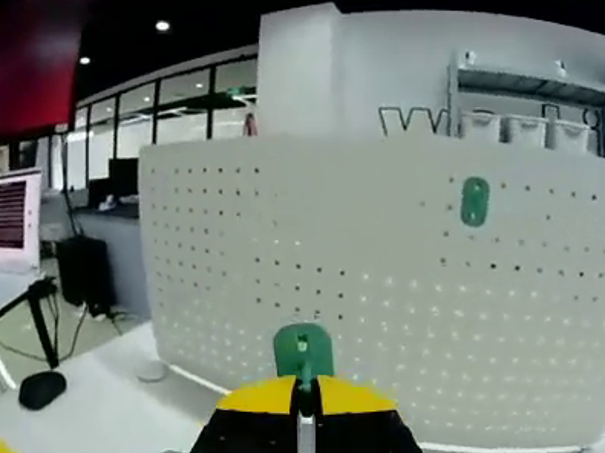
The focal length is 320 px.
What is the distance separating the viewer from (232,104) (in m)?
3.67

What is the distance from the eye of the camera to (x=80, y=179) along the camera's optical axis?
15.163ft

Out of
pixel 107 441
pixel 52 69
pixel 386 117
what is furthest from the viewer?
pixel 386 117

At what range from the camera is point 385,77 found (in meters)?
2.50

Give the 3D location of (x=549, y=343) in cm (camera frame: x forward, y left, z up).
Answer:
(25.2, -26.0, -12.4)

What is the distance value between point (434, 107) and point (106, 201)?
2871mm

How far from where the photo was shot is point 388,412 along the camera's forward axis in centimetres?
7.8

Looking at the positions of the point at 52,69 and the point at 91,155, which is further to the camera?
the point at 91,155

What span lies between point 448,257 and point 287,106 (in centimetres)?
256.6

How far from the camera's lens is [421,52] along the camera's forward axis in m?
2.33

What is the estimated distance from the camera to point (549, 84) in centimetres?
161.4

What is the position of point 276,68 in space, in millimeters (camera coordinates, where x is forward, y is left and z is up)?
(2594, 231, 1389)

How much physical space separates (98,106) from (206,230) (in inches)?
231.58

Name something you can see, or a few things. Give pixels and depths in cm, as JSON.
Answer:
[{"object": "green hook assembly", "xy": [302, 351], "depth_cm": 13.0}, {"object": "white pegboard mounting plate", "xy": [425, 308], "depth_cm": 30.5}, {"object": "white tabletop", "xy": [118, 438], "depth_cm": 31.2}]

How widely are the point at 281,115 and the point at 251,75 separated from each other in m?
1.27

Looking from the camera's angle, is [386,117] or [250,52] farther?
[250,52]

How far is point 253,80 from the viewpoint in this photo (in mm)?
3515

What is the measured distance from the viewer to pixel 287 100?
260.4 centimetres
